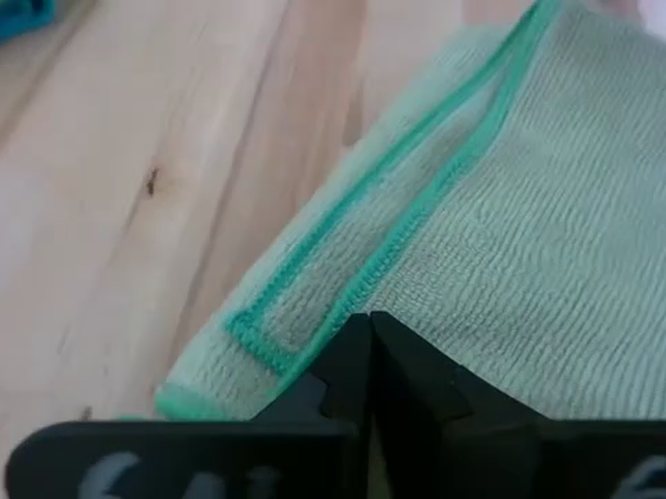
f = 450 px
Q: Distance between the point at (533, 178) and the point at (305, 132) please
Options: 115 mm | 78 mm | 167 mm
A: 78 mm
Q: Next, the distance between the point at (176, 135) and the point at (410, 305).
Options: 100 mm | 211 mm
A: 100 mm
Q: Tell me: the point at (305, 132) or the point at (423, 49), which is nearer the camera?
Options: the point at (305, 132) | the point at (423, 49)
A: the point at (305, 132)
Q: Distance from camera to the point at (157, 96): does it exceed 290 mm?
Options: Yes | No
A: No
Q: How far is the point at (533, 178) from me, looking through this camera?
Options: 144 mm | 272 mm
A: 144 mm
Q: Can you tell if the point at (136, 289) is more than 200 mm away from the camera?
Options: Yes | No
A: No
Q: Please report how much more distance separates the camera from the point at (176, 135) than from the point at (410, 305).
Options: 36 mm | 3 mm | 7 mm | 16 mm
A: 36 mm
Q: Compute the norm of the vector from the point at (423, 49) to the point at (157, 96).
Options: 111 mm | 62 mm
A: 111 mm
